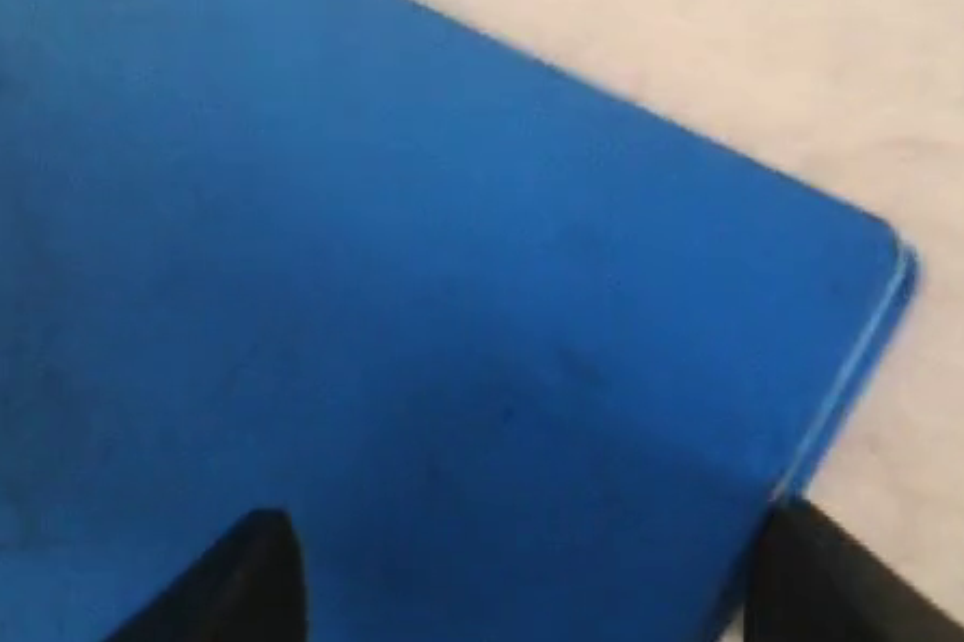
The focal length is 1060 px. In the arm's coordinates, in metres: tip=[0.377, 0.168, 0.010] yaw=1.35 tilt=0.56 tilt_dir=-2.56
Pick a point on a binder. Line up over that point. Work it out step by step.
Binder: at (219, 234)
Going straight down, the gripper lands at: (549, 569)
Error right in the image ≈ -0.047 m
Error up in the image ≈ 0.041 m
Image right, in the arm's axes = (cos(yaw), sin(yaw)) = (cos(1.35), sin(1.35)) = (0.219, 0.976)
Image up, in the arm's axes = (-sin(yaw), cos(yaw)) = (-0.976, 0.219)
Move = error right * image right + error up * image up = -0.047 * (0.219, 0.976) + 0.041 * (-0.976, 0.219) = (-0.050, -0.037) m
Target = tip + move = (0.377, 0.168) + (-0.050, -0.037) = (0.327, 0.131) m
Length of the move = sqrt((-0.050)^2 + (-0.037)^2) = 0.062 m
Lined up to begin with (within 0.02 m)? 0.062 >= 0.02, so no
